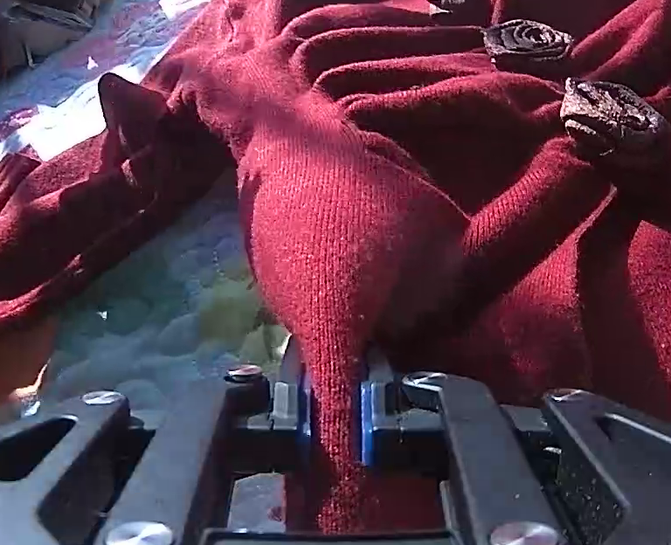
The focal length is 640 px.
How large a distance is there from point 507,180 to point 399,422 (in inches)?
5.86

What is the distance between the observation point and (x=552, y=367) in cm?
16.5

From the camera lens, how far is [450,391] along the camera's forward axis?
9.7cm

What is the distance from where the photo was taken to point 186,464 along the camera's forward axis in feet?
0.244

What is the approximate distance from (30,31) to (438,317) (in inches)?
22.38

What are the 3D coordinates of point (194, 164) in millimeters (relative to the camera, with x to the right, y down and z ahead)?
(-72, -54, 326)

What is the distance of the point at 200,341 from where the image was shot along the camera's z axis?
27.6cm

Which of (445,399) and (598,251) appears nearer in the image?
(445,399)

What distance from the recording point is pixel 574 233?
206mm

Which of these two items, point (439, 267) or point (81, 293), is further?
point (81, 293)

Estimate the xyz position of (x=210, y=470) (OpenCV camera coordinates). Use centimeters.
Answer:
(-1.5, 2.4, 7.5)

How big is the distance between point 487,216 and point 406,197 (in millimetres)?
34

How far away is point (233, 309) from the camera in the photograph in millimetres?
281

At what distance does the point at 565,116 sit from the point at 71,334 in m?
0.245

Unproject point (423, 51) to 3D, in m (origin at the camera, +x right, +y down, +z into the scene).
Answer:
(0.043, -0.107, 0.304)

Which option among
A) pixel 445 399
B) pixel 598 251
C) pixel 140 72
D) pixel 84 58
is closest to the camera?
pixel 445 399

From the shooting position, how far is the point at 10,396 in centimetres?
29.4

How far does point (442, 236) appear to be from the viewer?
172 mm

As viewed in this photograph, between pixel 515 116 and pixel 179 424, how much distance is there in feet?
0.606

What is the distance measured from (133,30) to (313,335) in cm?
47.6

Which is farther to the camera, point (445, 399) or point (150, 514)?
point (445, 399)

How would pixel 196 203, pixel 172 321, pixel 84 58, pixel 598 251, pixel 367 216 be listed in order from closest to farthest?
pixel 367 216, pixel 598 251, pixel 172 321, pixel 196 203, pixel 84 58

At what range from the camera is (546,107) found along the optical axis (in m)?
0.234
